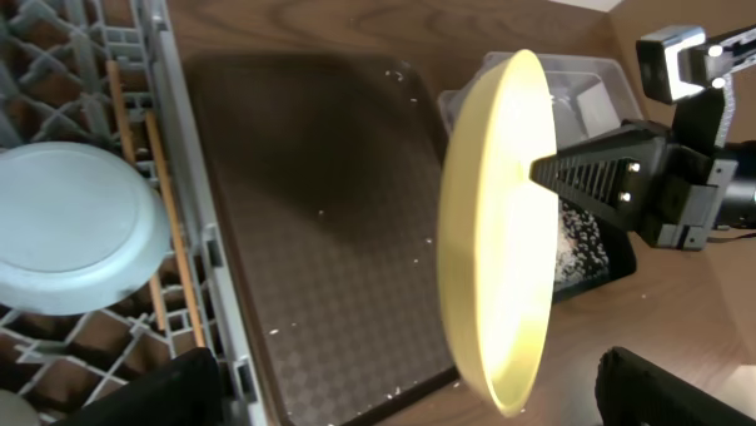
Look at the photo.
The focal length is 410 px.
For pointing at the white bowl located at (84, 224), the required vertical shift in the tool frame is down.
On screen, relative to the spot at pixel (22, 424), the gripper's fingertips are higher.
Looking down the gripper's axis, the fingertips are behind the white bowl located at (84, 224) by 16 centimeters.
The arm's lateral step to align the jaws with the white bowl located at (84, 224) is 20 centimeters to the left.
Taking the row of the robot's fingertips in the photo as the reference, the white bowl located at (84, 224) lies above it.
